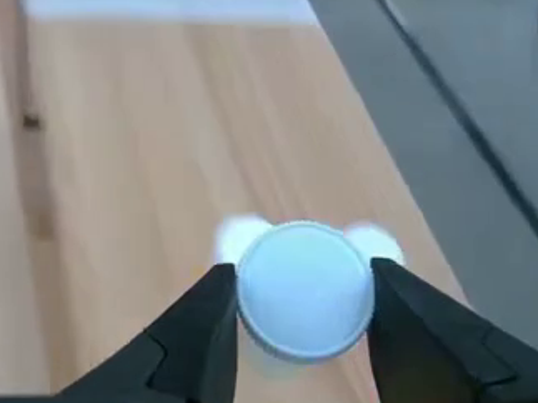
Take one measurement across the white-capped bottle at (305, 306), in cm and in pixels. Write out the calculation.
Actual size ≈ 2.6 cm
Edge pixels: (301, 222), (309, 360)
Apparent size = √((309 − 301)² + (360 − 222)²) = 138 px
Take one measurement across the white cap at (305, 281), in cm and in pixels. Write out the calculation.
Actual size ≈ 2.6 cm
Edge pixels: (305, 222), (305, 360)
Apparent size = 360 − 222 = 138 px
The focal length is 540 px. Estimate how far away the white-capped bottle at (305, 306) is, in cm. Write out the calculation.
Distance = focal length × actual size / apparent size = 540 × 2.6 / 138 = 10.2 cm
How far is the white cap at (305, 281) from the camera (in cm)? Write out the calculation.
Distance = focal length × actual size / apparent size = 540 × 2.6 / 138 = 10.2 cm
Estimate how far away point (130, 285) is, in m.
0.23
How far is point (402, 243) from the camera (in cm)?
29.2
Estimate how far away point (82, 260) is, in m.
0.23
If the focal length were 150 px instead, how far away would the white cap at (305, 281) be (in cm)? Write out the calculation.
Distance = focal length × actual size / apparent size = 150 × 2.6 / 138 = 2.8 cm
